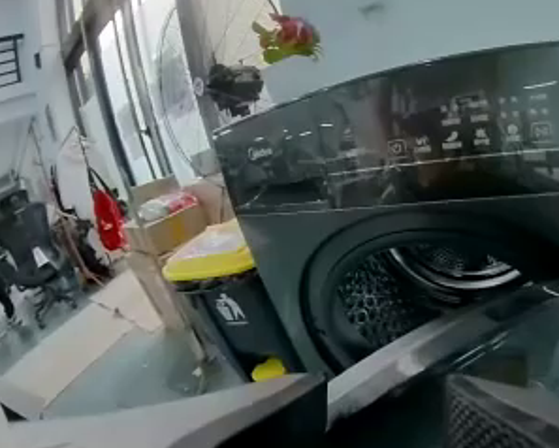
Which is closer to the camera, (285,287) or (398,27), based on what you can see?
(285,287)

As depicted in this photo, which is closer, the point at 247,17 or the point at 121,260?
the point at 247,17

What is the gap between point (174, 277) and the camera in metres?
0.873

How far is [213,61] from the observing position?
1.055 meters

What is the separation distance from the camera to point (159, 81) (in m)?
2.117

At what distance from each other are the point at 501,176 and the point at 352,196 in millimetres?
161

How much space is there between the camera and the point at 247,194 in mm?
437

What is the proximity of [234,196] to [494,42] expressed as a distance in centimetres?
88.0

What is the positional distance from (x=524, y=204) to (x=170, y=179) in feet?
5.325

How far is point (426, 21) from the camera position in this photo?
732 millimetres

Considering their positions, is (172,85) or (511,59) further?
(172,85)

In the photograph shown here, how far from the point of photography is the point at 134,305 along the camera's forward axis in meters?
2.025

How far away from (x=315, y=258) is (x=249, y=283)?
0.424 meters

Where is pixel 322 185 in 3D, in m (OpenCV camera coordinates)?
(0.049, -0.046, 0.335)

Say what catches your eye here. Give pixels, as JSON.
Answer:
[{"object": "door", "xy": [480, 330]}]

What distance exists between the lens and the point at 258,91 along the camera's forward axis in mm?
1106

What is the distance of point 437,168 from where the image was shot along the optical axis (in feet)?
0.778

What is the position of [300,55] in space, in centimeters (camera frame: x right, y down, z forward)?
(1.7, -24.5, 39.0)
